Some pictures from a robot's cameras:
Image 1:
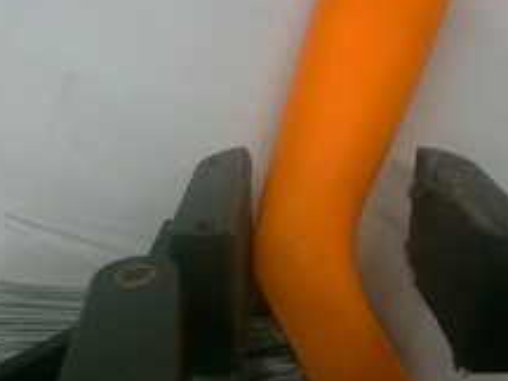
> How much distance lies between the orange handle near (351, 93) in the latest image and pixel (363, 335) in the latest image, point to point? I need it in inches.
1.7
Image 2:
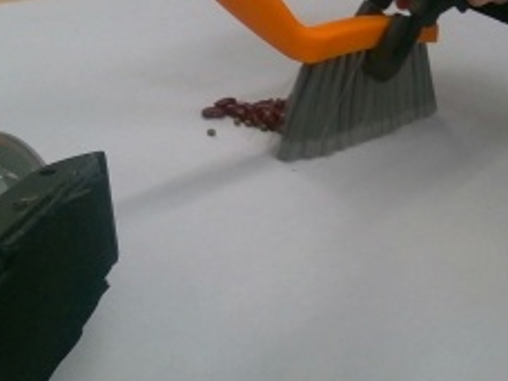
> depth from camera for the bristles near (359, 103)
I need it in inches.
11.8
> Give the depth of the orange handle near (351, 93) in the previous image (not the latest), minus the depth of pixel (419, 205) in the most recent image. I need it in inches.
-6.9
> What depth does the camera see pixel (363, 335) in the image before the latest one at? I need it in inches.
3.5
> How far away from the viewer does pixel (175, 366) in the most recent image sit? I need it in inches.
7.2
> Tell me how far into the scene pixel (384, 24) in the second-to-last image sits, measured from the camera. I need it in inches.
3.7
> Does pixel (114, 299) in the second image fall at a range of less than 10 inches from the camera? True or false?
true
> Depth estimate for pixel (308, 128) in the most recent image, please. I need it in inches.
11.3
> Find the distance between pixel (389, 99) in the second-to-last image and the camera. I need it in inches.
3.7
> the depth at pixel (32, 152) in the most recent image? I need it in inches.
8.9
